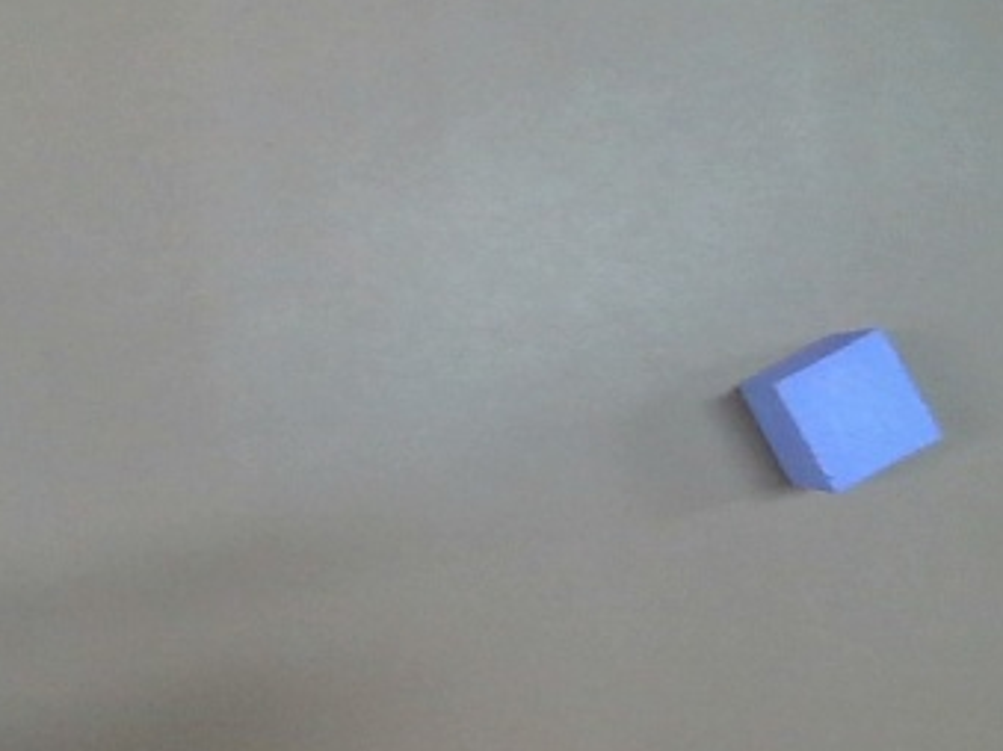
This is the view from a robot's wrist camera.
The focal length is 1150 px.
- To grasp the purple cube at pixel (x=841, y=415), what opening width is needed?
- 73 millimeters.
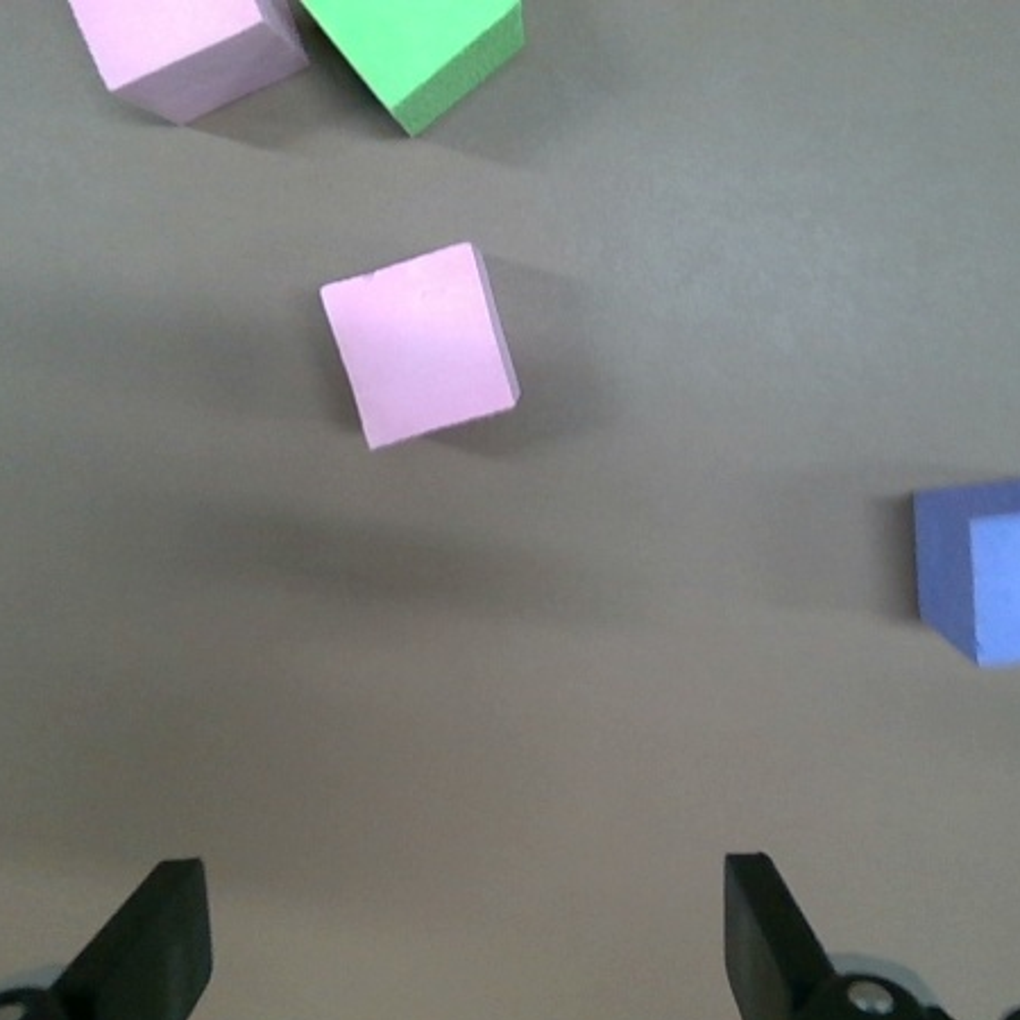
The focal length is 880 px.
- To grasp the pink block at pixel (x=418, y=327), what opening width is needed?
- 60 millimeters.
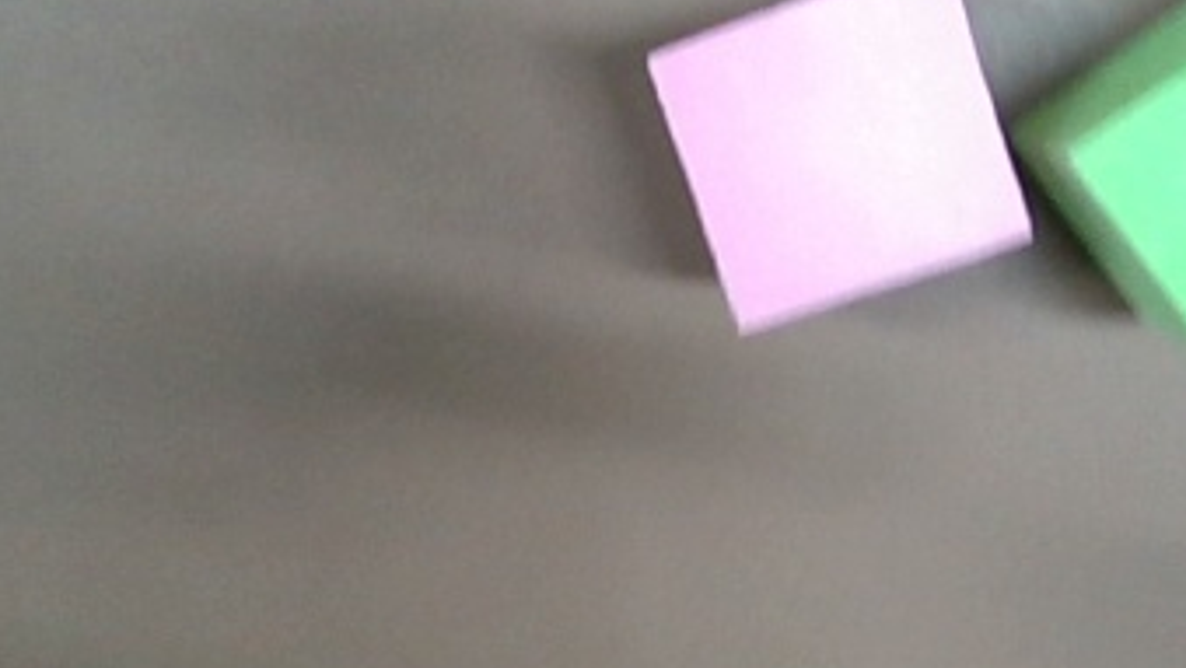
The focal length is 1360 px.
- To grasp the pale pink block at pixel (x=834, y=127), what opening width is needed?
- 61 millimeters.
